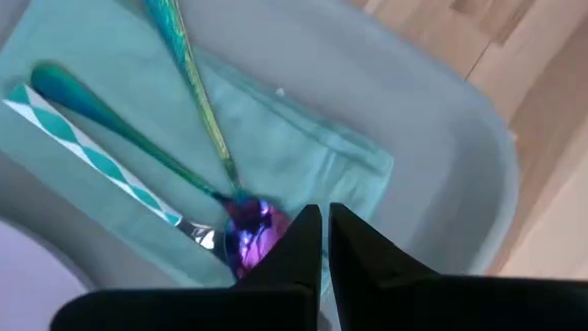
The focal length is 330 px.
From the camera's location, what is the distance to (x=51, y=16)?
188 mm

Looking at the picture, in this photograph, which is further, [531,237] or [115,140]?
[531,237]

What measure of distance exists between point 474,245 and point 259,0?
20.1 centimetres

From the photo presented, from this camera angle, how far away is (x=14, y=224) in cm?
17.1

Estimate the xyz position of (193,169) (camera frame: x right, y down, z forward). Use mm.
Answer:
(-59, 2, 193)

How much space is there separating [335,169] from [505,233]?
0.107 metres

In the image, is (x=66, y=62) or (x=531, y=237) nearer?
(x=66, y=62)

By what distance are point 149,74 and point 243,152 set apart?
2.81 inches

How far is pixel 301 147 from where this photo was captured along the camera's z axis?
19.6cm

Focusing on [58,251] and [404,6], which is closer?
[58,251]

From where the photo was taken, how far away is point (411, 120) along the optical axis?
0.205 meters

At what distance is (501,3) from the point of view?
0.216 m

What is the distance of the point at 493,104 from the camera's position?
21.4 cm

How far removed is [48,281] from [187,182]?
9.1 cm

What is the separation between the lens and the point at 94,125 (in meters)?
0.188

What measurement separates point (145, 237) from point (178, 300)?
175mm

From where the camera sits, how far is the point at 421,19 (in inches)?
8.32

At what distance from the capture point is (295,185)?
0.637 ft

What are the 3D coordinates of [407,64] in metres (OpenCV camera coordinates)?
(0.069, -0.061, 0.199)

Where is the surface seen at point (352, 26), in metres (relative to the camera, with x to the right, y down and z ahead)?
(0.035, -0.083, 0.196)
